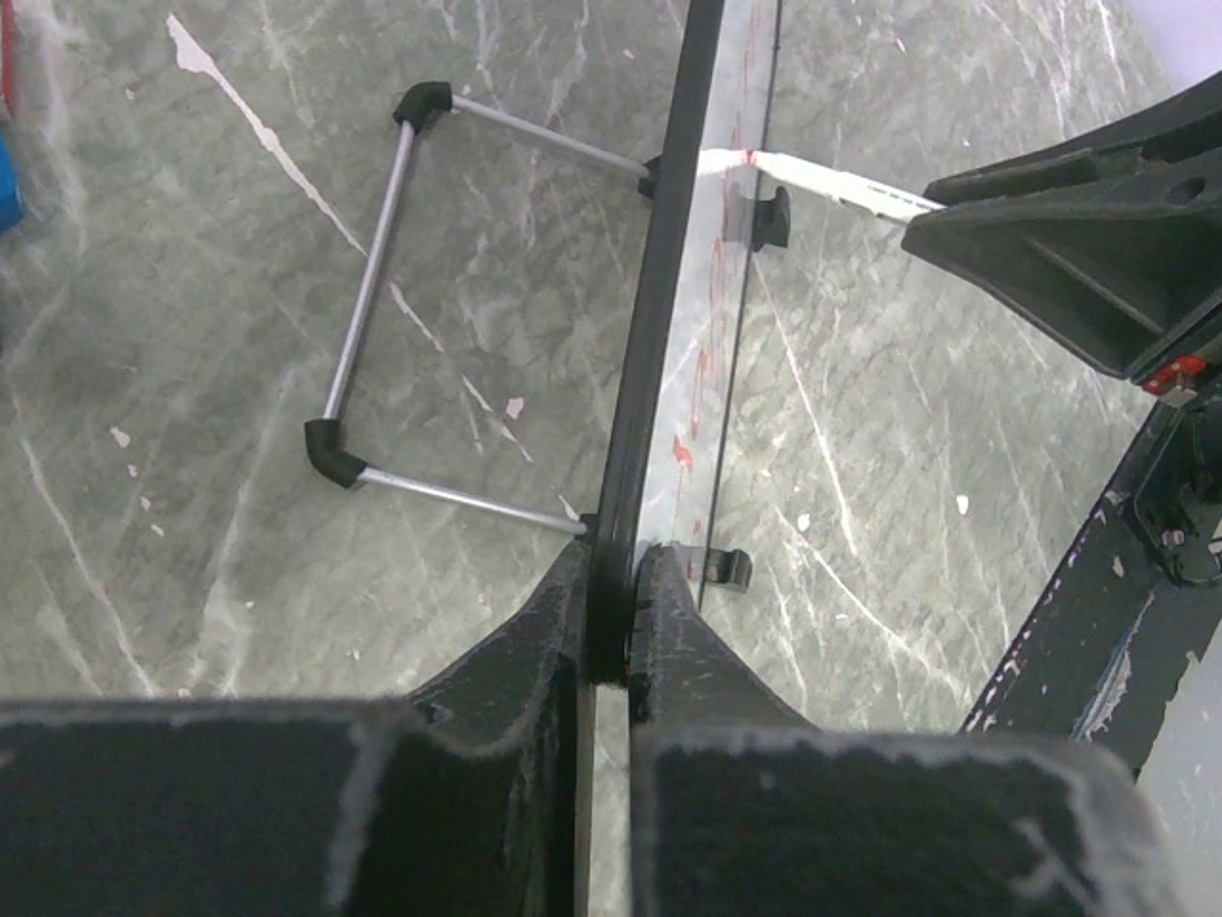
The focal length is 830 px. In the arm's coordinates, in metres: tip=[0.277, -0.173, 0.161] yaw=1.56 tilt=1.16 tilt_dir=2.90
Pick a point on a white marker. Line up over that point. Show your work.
White marker: at (886, 201)
Where the gripper would land: (423, 598)
Gap right in the picture ≈ 0.109 m
Gap up in the picture ≈ 0.123 m
Picture right, in the arm's axes = (cos(yaw), sin(yaw)) = (cos(1.56), sin(1.56)) = (0.011, 1.000)
Picture up, in the arm's axes = (-sin(yaw), cos(yaw)) = (-1.000, 0.011)
Move = gap right × picture right + gap up × picture up = 0.109 × (0.011, 1.000) + 0.123 × (-1.000, 0.011) = (-0.122, 0.110) m
Goal = tip + move = (0.277, -0.173) + (-0.122, 0.110) = (0.155, -0.063) m
Length of the move = √((-0.122)² + 0.110²) = 0.164 m
Lined up before the move (within 0.02 m)? 0.164 ≥ 0.02, so no
